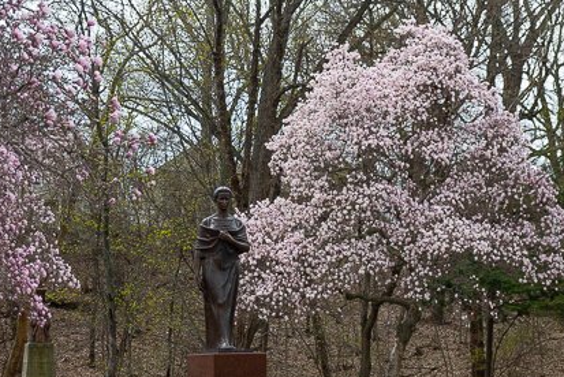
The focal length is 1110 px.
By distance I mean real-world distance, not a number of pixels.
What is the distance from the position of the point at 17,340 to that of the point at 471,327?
43.0ft

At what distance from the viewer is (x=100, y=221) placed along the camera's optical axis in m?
29.9

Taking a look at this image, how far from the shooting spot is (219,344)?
17.2m

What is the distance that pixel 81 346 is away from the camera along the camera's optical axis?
3766cm

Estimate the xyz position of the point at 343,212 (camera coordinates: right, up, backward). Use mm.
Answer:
(1270, -494, -22828)

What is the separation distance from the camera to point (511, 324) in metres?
27.3

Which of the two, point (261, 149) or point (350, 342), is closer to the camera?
point (261, 149)

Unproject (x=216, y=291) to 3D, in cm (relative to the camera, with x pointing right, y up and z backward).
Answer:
(-103, -162, -1735)

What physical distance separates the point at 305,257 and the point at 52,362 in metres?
6.99

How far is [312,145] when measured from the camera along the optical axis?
23685 mm

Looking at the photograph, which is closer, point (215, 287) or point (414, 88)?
point (215, 287)

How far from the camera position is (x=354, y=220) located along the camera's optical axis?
23.1 meters

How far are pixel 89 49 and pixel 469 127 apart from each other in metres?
12.5

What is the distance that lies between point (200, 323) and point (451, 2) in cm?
1158

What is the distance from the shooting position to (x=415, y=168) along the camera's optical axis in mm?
23663

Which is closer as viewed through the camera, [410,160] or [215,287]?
[215,287]

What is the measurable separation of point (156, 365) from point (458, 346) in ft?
32.8

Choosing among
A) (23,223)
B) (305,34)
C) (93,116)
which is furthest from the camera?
(305,34)

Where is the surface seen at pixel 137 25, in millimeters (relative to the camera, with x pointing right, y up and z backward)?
(-3915, 4415, -30174)

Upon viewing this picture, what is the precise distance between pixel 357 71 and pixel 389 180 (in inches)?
98.3

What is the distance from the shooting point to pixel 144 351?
3782cm

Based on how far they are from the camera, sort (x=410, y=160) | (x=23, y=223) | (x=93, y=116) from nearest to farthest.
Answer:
(x=23, y=223) < (x=93, y=116) < (x=410, y=160)

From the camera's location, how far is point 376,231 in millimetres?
23302
